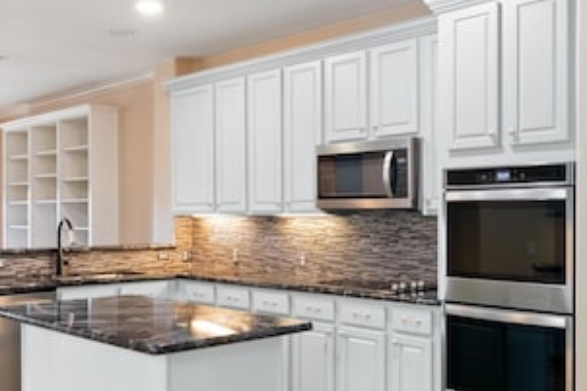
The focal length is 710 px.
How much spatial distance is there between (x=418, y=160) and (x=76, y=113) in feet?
14.0

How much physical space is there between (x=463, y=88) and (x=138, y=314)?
76.4 inches

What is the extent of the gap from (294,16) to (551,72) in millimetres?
2084

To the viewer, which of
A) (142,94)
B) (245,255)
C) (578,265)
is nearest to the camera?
(578,265)

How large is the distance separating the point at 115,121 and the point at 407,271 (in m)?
3.80

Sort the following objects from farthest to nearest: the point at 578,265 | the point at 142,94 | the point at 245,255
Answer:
the point at 142,94
the point at 245,255
the point at 578,265

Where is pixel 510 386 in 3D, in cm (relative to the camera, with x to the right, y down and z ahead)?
(103, 91, 336)

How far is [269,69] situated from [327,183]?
996mm

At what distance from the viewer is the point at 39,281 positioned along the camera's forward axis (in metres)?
5.07

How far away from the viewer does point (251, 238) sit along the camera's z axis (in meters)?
5.56

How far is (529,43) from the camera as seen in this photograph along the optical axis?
3364mm

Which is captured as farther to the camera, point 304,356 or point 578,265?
point 304,356

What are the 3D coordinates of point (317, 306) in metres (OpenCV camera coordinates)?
(0.14, 0.68, 4.29)

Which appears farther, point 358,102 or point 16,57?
point 16,57

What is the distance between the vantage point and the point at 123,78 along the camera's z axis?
7.04 metres

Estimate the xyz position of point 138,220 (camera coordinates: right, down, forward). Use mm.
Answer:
(-1514, 248, 6846)

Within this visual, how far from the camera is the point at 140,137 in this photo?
22.5 ft

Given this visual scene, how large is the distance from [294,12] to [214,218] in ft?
6.23

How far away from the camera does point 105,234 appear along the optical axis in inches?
277

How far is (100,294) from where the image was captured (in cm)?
491

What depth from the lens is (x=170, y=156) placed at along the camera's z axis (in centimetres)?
586

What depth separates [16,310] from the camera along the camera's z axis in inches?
127

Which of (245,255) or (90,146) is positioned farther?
(90,146)
